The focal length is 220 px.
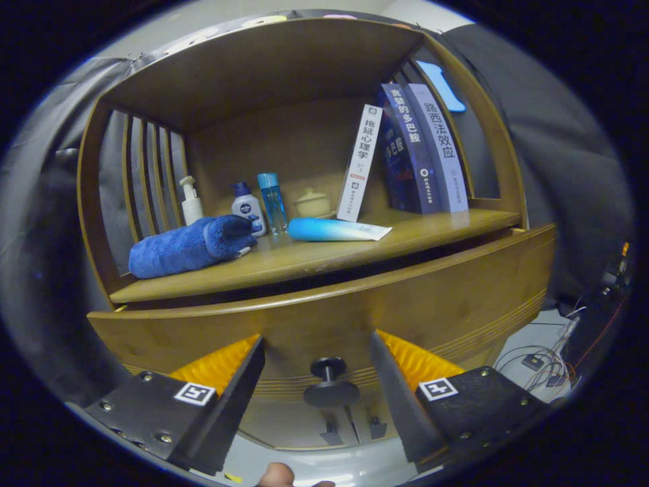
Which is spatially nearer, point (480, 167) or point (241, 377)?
point (241, 377)

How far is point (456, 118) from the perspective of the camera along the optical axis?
1.786 ft

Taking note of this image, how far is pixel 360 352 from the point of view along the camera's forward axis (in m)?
0.145

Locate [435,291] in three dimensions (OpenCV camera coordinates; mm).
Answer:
(82, 39, 144)

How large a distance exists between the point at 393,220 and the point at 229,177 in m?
0.400

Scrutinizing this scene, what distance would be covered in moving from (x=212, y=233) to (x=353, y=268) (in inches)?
6.42

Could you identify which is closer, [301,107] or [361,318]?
[361,318]

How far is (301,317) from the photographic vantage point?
140 millimetres

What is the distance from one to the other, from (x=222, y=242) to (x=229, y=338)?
0.138 m

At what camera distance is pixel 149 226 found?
29.8 centimetres

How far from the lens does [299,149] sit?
48.7cm

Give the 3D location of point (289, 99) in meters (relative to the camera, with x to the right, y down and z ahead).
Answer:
(-0.083, -0.410, 0.429)

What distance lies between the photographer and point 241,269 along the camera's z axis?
0.665ft

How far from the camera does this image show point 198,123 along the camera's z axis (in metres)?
0.413

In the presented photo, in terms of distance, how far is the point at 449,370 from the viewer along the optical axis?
79 mm

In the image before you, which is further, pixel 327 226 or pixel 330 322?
pixel 327 226

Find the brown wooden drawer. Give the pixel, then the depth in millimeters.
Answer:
(420, 305), 145 millimeters

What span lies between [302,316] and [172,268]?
0.653ft

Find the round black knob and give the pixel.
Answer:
[331, 384]
